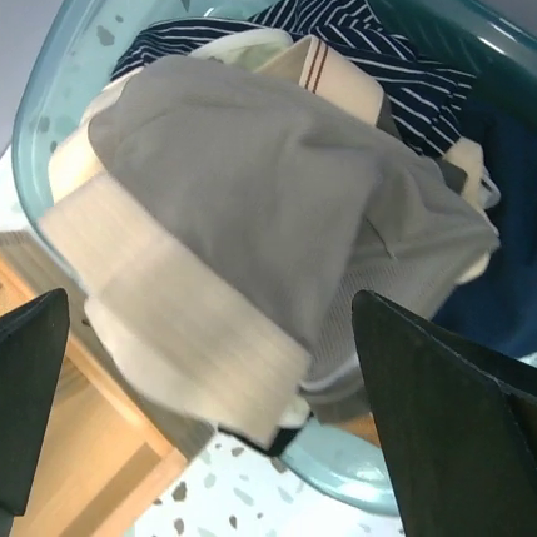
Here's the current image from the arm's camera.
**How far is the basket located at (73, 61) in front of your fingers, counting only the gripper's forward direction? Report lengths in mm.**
246 mm

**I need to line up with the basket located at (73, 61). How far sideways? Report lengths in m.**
0.101 m left

